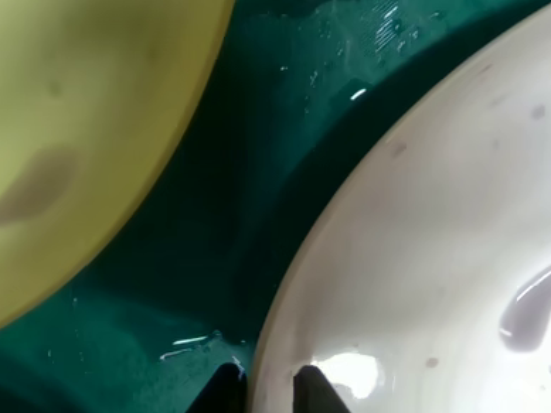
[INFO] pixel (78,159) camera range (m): 0.088
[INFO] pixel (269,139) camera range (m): 0.093
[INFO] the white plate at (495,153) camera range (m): 0.092
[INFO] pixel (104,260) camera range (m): 0.099
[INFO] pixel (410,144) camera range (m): 0.090
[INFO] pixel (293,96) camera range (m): 0.091
